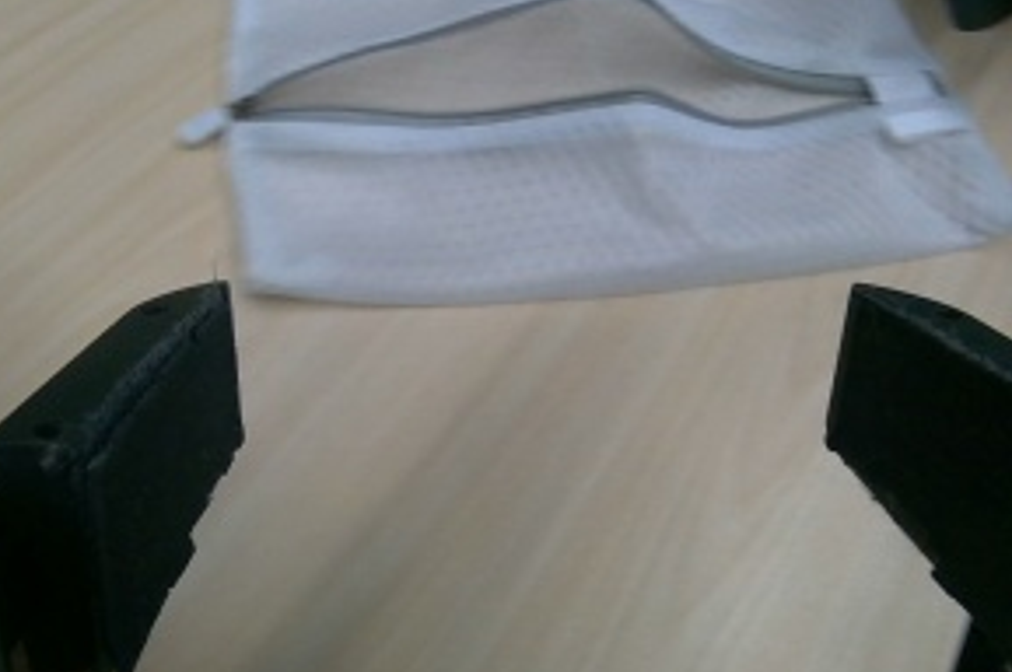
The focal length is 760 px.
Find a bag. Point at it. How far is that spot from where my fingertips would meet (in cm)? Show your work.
Where the fingertips would meet: at (534, 327), depth ≈ 11.4 cm
Bag: at (604, 187), depth ≈ 26.6 cm
Ahead = object depth - fingertip depth = 26.6 - 11.4 = 15.2 cm
Right of the fingertips ≈ 3.7 cm
Down from the fingertips ≈ -3.9 cm
Total distance = √(ahead² + right² + down²) = √(15.2² + 3.7² + (-3.9)²) = 16.1 cm
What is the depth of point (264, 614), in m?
0.203
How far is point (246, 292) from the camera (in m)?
0.245
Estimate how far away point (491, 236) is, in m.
0.256
